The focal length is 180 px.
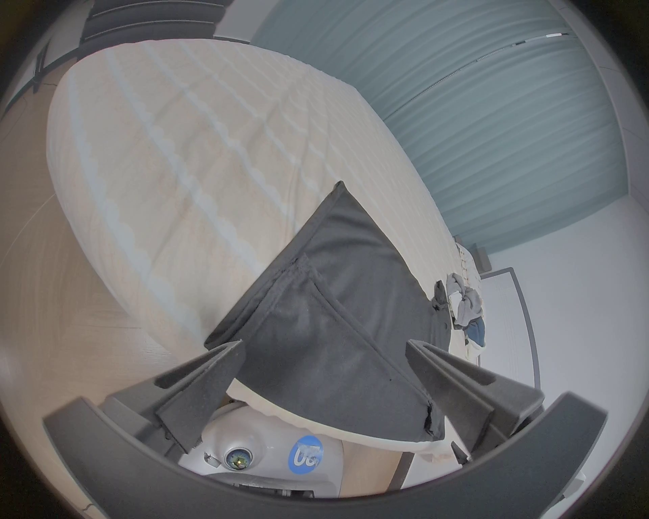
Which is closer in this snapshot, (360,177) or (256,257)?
(256,257)

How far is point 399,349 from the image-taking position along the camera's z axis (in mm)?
257

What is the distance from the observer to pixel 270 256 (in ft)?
0.568

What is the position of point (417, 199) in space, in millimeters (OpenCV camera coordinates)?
(428, -276, 723)

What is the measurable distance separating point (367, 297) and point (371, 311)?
0.021 metres

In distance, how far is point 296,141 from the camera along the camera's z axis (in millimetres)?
258

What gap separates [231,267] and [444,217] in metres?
1.964

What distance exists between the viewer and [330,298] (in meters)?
0.192

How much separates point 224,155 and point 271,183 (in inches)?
2.53

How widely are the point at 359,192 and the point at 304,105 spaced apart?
0.808ft

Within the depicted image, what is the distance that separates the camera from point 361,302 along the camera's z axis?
227mm

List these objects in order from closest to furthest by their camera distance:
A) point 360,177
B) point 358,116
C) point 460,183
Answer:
1. point 360,177
2. point 358,116
3. point 460,183

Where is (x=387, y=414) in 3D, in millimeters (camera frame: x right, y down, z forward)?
(98, 237, 205)

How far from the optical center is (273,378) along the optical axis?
13.5 cm

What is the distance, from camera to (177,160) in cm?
12.6

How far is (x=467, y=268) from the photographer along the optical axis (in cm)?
116.9

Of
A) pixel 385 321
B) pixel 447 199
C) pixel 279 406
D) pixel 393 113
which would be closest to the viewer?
pixel 279 406

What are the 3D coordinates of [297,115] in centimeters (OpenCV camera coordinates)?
(-5.3, -28.9, 28.7)

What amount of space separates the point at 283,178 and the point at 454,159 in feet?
5.535

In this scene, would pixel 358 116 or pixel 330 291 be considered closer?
pixel 330 291

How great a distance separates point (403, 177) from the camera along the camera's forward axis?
2.225 ft

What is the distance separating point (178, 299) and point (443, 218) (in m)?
2.015

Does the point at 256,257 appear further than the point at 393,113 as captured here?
No
